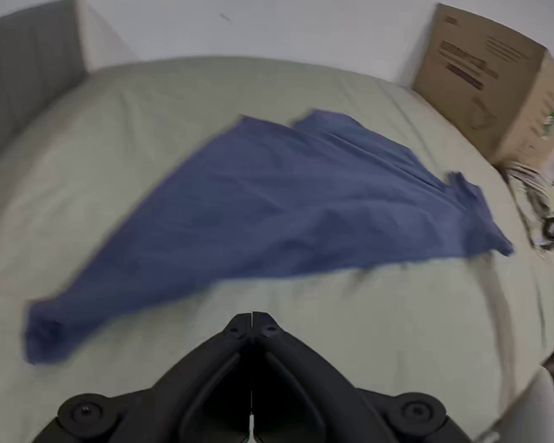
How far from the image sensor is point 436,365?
0.204 metres

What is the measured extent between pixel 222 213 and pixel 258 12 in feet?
2.863

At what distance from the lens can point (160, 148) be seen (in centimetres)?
35.8

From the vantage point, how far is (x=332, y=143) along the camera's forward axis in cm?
42.8

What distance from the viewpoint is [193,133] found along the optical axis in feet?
1.302

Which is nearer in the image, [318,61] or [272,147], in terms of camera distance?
[272,147]

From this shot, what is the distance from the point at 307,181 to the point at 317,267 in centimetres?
13.7

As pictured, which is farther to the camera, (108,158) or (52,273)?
(108,158)

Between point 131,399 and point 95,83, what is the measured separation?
953 millimetres

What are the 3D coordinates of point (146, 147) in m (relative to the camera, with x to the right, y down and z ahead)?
(-0.219, -0.127, 0.355)

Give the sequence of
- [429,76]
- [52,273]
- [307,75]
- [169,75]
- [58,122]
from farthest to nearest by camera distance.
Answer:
1. [429,76]
2. [307,75]
3. [169,75]
4. [58,122]
5. [52,273]

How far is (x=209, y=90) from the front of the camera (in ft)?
1.771

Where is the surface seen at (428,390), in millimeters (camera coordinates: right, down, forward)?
(168, 179, 185)

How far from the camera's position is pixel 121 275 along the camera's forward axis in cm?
20.6

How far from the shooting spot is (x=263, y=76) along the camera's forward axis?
2.162 ft

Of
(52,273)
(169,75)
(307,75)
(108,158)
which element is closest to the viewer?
(52,273)

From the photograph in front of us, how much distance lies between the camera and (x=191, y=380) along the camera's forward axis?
0.194ft

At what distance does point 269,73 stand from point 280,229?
646 millimetres

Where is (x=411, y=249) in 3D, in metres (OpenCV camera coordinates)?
(0.187, 0.039, 0.302)

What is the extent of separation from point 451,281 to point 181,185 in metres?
0.402

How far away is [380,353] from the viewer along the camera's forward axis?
210mm

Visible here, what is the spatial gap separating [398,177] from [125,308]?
0.455m

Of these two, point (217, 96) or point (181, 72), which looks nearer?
point (217, 96)
